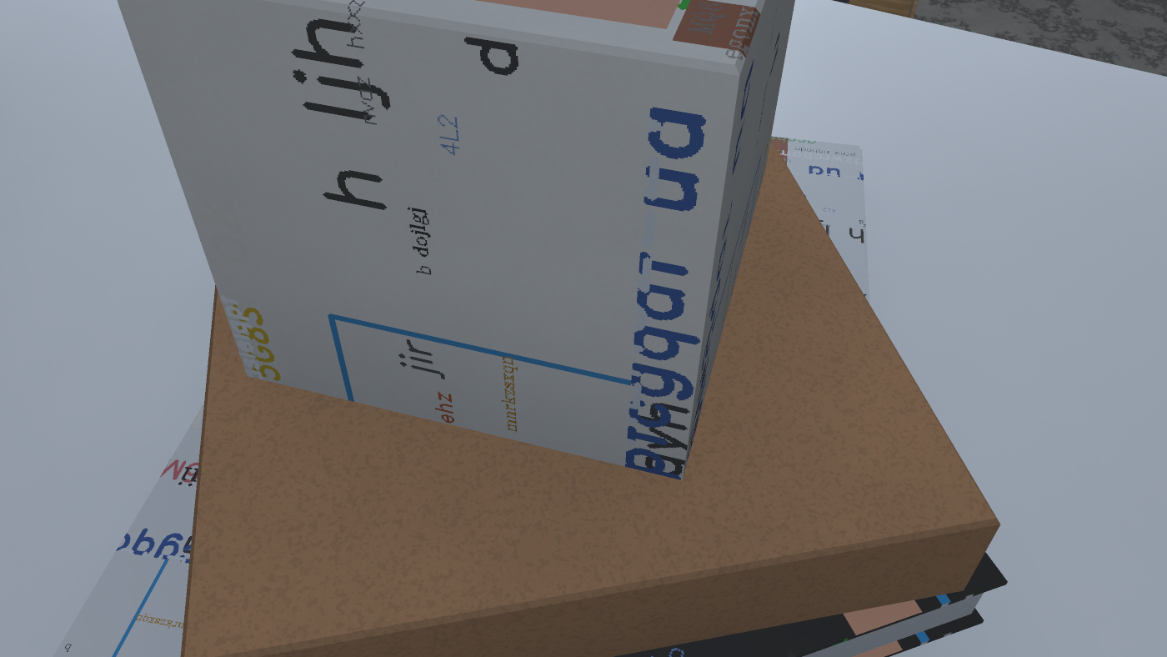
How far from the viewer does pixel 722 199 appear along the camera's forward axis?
0.121 meters

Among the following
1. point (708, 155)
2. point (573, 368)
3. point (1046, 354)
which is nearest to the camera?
point (708, 155)

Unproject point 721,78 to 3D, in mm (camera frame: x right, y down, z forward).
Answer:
(16, -28, 110)

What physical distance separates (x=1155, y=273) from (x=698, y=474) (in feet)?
0.632

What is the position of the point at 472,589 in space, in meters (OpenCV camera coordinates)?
(-0.017, 0.040, 0.149)

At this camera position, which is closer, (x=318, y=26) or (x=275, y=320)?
(x=318, y=26)

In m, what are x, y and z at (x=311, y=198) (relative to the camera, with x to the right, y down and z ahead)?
(-0.040, -0.019, 0.142)

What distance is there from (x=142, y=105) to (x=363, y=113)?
250mm

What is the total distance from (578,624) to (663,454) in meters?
0.030

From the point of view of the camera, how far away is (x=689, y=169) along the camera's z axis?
12.0cm

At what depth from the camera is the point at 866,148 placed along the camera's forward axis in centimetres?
32.5

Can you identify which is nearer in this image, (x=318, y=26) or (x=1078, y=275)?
(x=318, y=26)

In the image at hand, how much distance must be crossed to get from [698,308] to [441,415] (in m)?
0.056

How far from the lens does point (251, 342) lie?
17.1 cm

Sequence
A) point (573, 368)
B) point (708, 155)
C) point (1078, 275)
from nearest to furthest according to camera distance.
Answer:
point (708, 155)
point (573, 368)
point (1078, 275)

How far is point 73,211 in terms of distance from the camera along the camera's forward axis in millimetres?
297

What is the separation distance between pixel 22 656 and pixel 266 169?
0.125m

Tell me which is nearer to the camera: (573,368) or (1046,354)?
(573,368)

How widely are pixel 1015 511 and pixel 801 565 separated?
94mm

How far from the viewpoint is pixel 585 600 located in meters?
0.149

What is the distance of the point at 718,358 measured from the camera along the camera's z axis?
184mm

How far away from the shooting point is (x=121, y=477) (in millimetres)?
227

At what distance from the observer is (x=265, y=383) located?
0.585 feet
